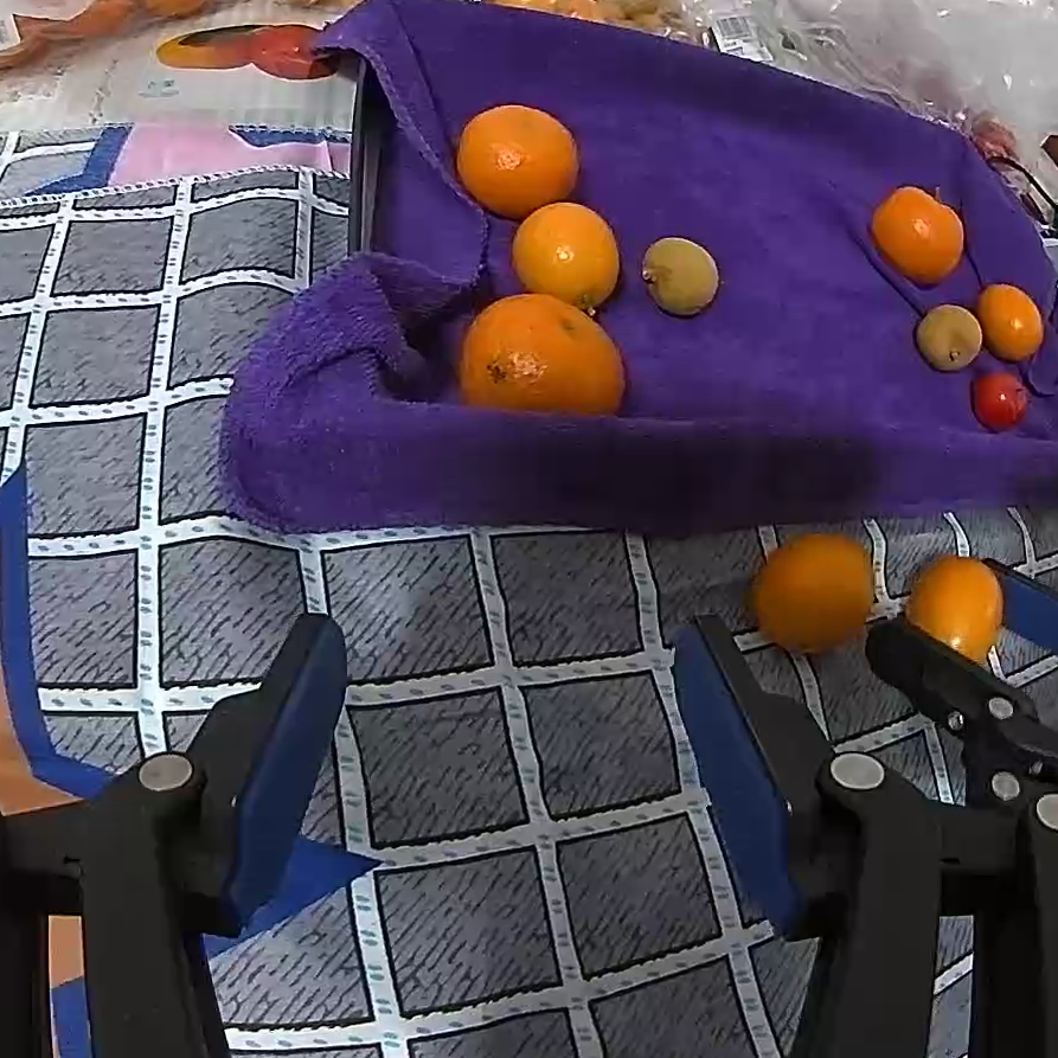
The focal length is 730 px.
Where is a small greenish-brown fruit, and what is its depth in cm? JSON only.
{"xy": [684, 276], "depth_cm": 22.1}
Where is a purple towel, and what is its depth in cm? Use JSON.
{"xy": [795, 399], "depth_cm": 22.7}
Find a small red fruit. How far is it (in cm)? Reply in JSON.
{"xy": [999, 395], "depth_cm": 24.1}
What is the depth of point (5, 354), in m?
0.171
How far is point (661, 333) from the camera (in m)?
0.227
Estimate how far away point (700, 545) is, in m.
0.194
